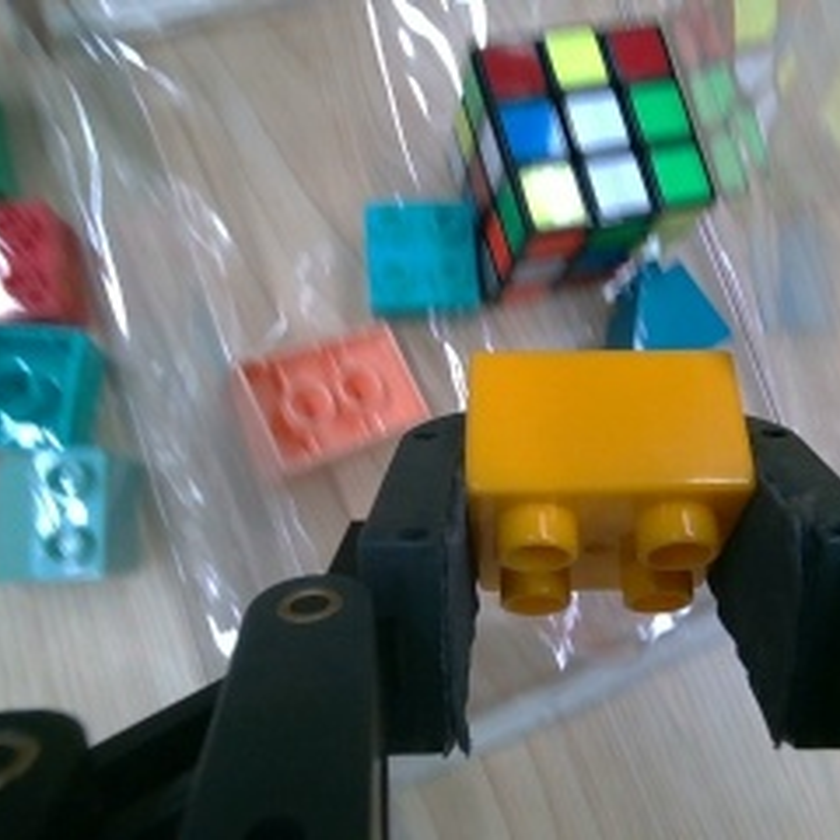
Quick check: width of the orange brick (cm)? A rough figure will do. -> 3
Guess how far the orange brick is from the lens. I need it in cm. A rough figure will do. -> 21
What's the camera depth reading for the colour puzzle cube (cm)? A rough figure will do. -> 20
Work out how long the orange brick is. I need it in cm. A rough figure will do. -> 5
